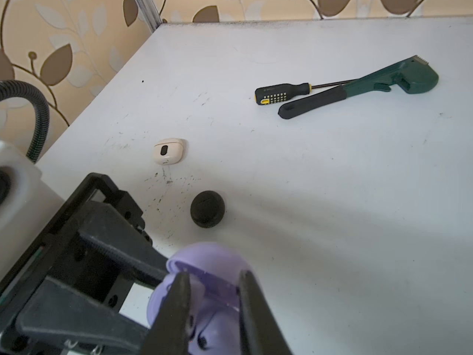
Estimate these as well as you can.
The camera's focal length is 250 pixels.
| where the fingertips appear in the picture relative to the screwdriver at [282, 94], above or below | below |
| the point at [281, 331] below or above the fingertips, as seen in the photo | below |
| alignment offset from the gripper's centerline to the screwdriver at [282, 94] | right: 12 centimetres, then down: 3 centimetres |
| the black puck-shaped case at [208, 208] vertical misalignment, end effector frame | down: 14 centimetres |
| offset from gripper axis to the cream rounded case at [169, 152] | left: 7 centimetres, then down: 11 centimetres |
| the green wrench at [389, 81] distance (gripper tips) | 41 centimetres |
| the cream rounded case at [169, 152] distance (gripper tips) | 34 centimetres |
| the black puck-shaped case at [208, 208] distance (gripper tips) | 25 centimetres |
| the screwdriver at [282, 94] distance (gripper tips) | 37 centimetres |
